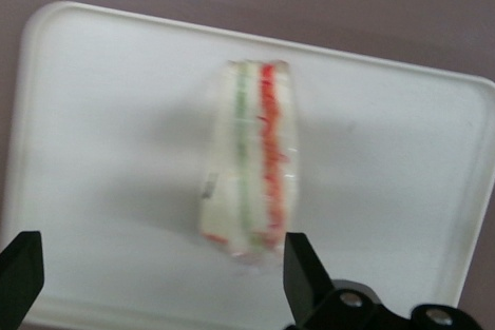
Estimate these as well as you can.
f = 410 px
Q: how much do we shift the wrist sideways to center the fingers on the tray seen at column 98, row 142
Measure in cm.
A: The sideways correction needed to align the end effector with the tray seen at column 98, row 142 is 6.5 cm to the left.
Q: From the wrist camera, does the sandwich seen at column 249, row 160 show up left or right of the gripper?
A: The sandwich seen at column 249, row 160 lies to the gripper's right.
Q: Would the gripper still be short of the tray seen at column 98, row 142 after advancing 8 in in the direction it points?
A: no
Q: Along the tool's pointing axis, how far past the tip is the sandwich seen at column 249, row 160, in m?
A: The forward offset of the sandwich seen at column 249, row 160 from the gripper's fingertips along the approach axis is 0.128 m.
